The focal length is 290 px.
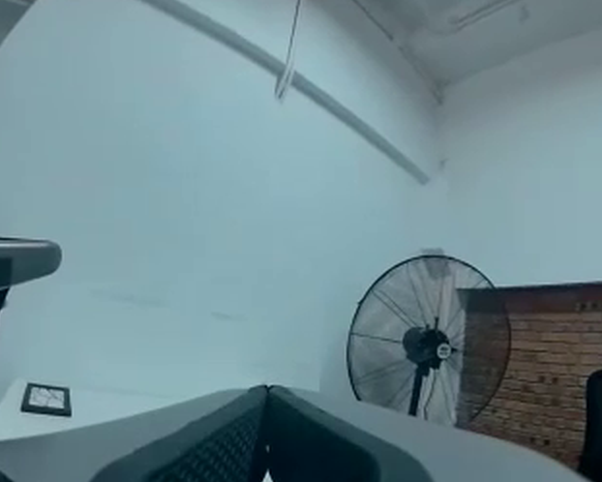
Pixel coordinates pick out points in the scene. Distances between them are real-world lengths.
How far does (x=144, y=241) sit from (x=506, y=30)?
2565 millimetres

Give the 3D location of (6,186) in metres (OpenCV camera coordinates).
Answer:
(-0.804, -0.157, 0.571)

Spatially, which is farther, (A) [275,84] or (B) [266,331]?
(A) [275,84]

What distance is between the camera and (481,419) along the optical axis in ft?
4.957

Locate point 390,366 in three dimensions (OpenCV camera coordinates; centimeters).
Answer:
(39.1, 54.0, 118.4)

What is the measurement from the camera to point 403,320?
1.233 m

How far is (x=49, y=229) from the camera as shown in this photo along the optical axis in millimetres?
642

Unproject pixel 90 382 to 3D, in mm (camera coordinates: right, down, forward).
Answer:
(-589, 401, 650)

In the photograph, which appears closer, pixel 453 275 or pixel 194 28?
pixel 194 28

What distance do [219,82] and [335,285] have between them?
99.8cm

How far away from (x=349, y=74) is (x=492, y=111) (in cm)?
117.4

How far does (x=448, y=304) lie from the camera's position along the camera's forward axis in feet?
4.130

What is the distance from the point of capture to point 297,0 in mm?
1346

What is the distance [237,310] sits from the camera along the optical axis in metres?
0.991

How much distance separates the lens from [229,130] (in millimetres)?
1057

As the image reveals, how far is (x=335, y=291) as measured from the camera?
4.303 feet

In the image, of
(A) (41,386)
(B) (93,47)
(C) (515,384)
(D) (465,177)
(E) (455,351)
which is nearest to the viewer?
(A) (41,386)

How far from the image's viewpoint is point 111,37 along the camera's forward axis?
78.6cm

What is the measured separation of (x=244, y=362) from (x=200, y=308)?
264mm

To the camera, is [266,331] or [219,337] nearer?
[219,337]

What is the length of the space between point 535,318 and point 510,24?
6.384 feet

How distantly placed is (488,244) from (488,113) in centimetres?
99.1

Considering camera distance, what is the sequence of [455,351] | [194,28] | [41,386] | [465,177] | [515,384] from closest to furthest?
[41,386]
[194,28]
[455,351]
[515,384]
[465,177]
